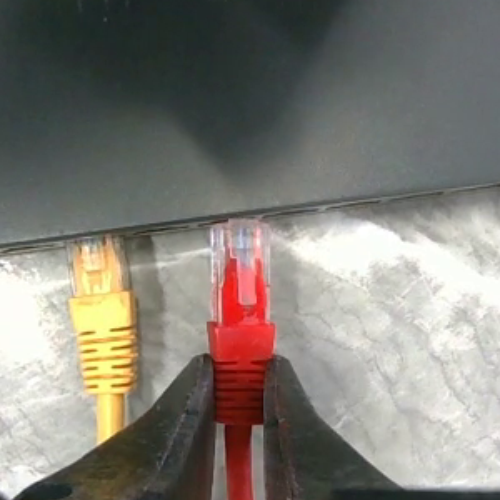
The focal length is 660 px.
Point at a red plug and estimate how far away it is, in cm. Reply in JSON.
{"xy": [240, 329], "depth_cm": 13.8}
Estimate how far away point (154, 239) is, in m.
0.158
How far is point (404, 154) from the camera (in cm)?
13.5
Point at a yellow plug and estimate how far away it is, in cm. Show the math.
Pixel: (104, 304)
Endpoints: (79, 343), (135, 332)
Span in pixels = √((135 − 79)² + (343 − 332)²) = 57 px
True span ≈ 1.2 cm
Depth = focal length × true span / span in pixels = 660 × 1.2 / 57 = 13.9 cm
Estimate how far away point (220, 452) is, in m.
0.156
